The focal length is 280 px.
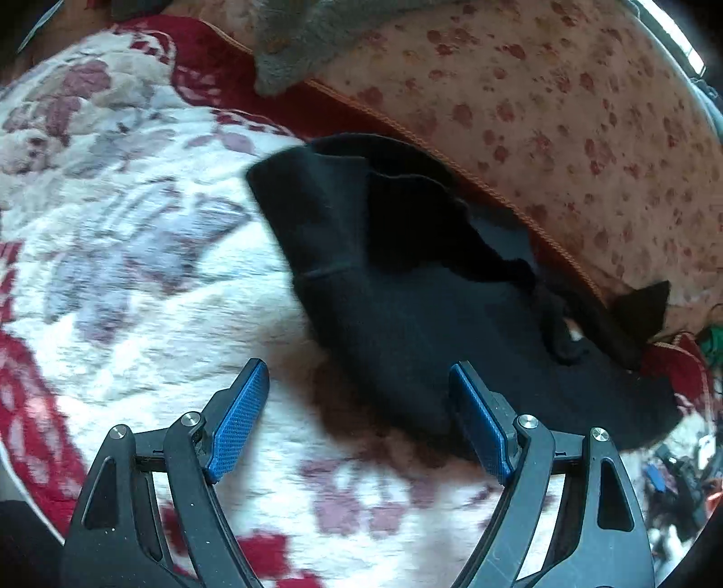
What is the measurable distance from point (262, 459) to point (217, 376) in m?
0.041

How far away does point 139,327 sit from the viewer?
0.340 feet

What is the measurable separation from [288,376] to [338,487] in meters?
0.056

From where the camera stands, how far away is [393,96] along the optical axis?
276 millimetres

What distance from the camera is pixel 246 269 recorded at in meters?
0.140

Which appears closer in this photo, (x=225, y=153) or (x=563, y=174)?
(x=225, y=153)

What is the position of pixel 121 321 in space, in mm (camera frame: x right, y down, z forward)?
(-118, 12, 101)

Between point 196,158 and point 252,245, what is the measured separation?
0.405ft

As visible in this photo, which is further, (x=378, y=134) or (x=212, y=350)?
(x=378, y=134)

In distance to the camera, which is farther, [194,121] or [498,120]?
[498,120]

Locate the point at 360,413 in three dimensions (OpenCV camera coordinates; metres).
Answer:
(0.001, 0.054, 0.121)

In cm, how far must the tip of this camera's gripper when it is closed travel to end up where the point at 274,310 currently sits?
5.0

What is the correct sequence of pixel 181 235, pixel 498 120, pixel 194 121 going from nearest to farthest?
pixel 181 235 < pixel 194 121 < pixel 498 120

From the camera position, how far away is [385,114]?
0.288 m

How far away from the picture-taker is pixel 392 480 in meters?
0.108

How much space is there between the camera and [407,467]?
0.113 meters

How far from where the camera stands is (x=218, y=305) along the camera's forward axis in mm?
124

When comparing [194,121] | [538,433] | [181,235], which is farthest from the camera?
[194,121]

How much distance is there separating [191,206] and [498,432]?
19.6cm

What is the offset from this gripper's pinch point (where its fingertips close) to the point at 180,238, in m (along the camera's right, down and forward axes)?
(-0.102, -0.068, 0.004)

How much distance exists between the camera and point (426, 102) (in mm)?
272

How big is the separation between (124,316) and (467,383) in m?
0.159

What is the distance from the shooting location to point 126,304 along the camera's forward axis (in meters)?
0.105

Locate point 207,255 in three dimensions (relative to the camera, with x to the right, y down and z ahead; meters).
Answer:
(-0.083, -0.023, 0.136)

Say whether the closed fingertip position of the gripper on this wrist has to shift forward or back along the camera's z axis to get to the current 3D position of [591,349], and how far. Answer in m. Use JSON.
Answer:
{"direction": "forward", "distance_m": 0.055}

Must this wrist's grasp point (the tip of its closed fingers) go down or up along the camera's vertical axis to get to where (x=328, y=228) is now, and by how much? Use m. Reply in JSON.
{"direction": "up", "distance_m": 0.057}

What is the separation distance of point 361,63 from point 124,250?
13.43 inches
